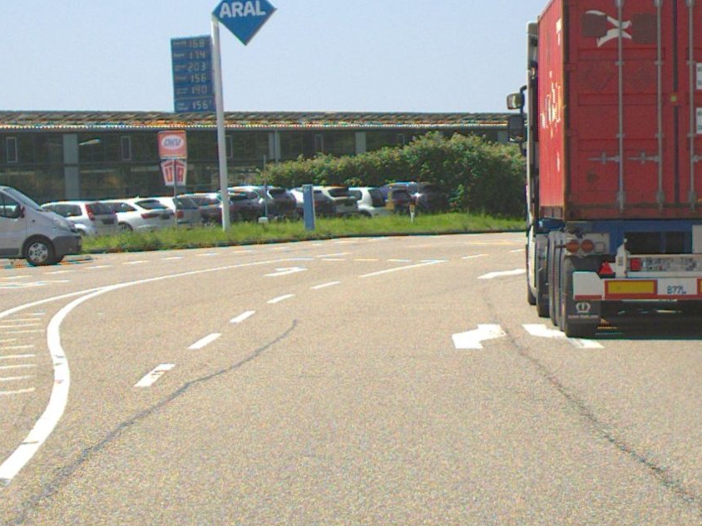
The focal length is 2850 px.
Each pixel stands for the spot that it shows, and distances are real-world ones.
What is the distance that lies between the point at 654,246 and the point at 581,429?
37.0 ft

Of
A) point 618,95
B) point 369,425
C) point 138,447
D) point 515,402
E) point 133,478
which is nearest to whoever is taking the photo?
point 133,478

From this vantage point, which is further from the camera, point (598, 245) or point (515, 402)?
point (598, 245)

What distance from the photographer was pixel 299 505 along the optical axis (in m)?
14.5

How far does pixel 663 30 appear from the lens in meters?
30.2

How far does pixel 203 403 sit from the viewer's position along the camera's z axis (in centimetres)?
2228

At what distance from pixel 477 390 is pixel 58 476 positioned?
8307mm

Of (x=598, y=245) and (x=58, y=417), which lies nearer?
(x=58, y=417)

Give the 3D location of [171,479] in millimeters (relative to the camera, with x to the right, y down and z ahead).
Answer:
(-1003, 1201, 15965)

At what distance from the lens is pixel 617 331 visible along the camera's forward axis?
30.3m

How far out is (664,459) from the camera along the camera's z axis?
17.6 m

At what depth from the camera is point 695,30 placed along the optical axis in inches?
1188

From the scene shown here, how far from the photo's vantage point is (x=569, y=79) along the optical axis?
116 ft

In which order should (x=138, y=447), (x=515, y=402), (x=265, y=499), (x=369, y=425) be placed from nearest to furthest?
(x=265, y=499) → (x=138, y=447) → (x=369, y=425) → (x=515, y=402)

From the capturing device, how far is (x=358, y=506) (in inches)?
574

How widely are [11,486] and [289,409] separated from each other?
6.03m

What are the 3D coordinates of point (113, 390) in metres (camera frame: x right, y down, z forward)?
(-1.96, 1.04, 23.53)

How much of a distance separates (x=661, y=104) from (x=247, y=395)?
8598 millimetres

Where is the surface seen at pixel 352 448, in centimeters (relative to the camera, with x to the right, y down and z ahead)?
(1, 117, 1811)

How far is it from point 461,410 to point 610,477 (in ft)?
17.3

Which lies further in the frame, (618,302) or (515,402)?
(618,302)

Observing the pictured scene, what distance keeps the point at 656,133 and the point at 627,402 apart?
7.96 metres

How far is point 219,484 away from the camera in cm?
1557
